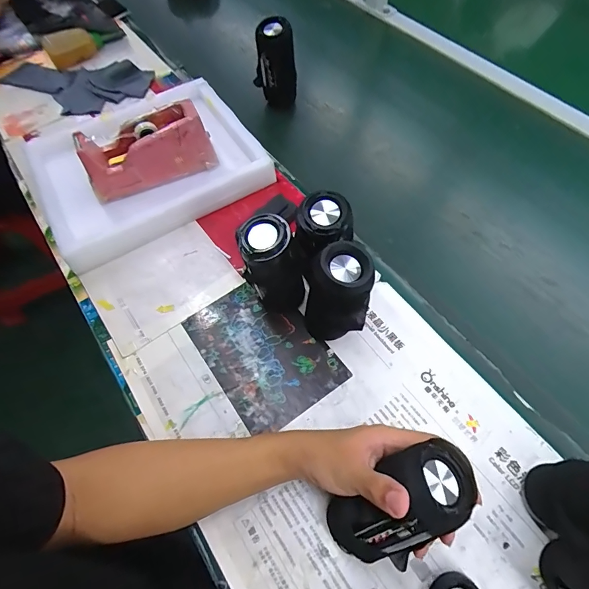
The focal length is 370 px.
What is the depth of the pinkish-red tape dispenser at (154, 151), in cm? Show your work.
Opposite edges: (84, 169), (205, 129)
True size ~ 20.5 cm
Size in pixels = sqrt((205 - 84)**2 + (169 - 129)**2) = 127 px
Distance from the camera = focal length * true size / size in pixels = 370 * 20.5 / 127 = 59.7 cm
